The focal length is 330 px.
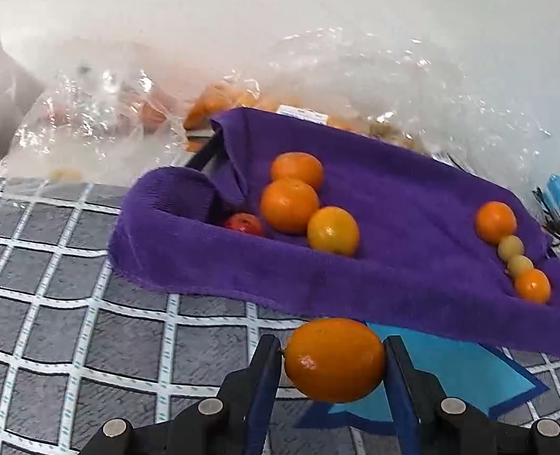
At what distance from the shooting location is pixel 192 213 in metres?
0.19

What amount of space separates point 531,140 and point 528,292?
291 millimetres

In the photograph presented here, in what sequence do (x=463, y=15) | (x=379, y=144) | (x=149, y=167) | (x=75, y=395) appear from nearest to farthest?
1. (x=75, y=395)
2. (x=149, y=167)
3. (x=379, y=144)
4. (x=463, y=15)

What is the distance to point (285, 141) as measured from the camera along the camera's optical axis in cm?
31.8

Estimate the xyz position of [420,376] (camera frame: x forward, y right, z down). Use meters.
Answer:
(0.081, 0.040, 0.043)

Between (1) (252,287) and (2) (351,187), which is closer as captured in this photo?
(1) (252,287)

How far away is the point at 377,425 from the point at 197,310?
0.349 ft

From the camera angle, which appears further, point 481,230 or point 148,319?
point 481,230

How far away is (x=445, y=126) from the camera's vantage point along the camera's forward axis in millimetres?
375

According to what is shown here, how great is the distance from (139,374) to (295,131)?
0.856 ft

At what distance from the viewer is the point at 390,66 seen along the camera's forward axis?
0.38 m

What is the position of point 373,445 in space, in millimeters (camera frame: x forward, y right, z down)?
(116, 38, 95)

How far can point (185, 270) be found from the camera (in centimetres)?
16.3

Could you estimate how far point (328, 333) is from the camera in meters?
0.10

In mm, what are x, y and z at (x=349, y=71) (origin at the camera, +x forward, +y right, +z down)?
(375, 80, -199)

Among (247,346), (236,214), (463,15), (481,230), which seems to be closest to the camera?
(247,346)

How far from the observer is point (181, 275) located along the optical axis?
16.4 centimetres

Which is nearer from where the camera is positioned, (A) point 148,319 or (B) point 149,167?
(A) point 148,319

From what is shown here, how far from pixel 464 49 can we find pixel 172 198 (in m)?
0.46

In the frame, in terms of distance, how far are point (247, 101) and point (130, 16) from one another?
0.25 metres

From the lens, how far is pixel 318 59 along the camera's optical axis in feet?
1.19

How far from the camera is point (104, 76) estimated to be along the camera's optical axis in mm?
266

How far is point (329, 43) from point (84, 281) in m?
0.34
